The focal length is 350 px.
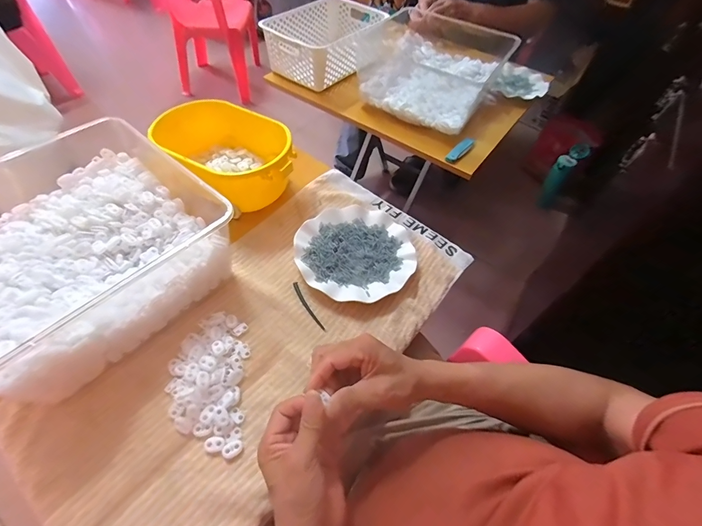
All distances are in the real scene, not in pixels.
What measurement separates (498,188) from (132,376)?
4.785ft

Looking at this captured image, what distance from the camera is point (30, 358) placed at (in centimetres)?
32.7

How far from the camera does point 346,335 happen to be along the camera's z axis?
1.568 ft

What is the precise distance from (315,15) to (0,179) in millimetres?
1173

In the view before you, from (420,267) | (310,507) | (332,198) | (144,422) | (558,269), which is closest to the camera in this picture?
(310,507)

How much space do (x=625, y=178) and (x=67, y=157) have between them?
6.677ft

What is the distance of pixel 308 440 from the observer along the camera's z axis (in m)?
0.32

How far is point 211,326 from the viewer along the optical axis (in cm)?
46.6

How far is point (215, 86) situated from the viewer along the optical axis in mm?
1912

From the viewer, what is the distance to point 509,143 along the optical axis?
169.1 centimetres

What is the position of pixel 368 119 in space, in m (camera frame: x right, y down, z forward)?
(0.041, -0.337, 0.807)

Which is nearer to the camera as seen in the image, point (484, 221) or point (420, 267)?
point (420, 267)

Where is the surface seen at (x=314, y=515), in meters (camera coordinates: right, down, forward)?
(-0.031, 0.218, 0.306)

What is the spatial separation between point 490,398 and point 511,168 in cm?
145.5

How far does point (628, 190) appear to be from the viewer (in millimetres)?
1265

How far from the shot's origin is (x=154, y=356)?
1.489ft

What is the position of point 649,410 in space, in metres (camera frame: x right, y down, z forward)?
(0.283, 0.139, 0.339)

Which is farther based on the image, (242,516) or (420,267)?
(420,267)

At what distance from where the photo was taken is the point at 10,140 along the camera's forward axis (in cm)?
107.9

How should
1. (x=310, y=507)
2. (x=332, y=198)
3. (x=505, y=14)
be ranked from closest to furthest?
(x=310, y=507), (x=332, y=198), (x=505, y=14)

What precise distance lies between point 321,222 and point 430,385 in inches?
12.41

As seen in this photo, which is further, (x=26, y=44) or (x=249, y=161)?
(x=26, y=44)

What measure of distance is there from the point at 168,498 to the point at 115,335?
18.3 centimetres
